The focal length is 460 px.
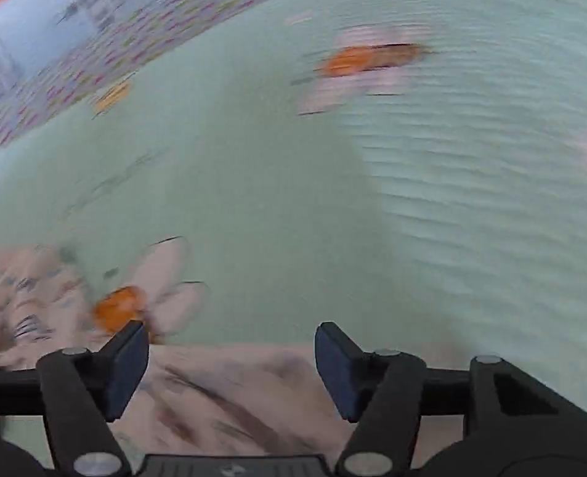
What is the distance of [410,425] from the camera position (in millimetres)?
71

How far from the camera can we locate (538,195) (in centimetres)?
23.6

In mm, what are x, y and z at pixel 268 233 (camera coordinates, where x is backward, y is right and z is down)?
(-303, -16, -3)

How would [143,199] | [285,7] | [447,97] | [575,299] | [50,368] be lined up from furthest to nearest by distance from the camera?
1. [285,7]
2. [143,199]
3. [447,97]
4. [575,299]
5. [50,368]

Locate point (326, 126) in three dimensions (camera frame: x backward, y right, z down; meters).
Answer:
(-0.371, 0.028, -0.091)

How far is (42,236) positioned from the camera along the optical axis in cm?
42.9

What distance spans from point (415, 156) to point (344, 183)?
53 mm

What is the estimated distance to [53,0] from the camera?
1885mm

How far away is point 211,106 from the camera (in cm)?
49.2

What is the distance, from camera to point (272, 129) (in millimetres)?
403

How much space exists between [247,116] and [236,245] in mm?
184

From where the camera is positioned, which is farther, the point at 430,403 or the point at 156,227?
the point at 156,227

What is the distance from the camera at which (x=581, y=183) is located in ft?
0.75

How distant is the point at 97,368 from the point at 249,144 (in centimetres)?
32.5

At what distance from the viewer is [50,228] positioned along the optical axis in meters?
0.44

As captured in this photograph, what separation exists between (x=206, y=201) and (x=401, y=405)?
0.30 meters

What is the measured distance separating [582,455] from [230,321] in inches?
8.68

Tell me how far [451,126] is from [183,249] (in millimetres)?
212

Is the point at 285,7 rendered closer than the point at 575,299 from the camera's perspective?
No

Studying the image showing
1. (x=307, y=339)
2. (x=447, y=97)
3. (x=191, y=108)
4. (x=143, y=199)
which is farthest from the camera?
(x=191, y=108)

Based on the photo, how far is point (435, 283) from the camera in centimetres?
22.6

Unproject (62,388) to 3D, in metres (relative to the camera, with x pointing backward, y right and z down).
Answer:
(-0.075, -0.043, 0.029)

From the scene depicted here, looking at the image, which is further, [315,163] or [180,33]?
[180,33]
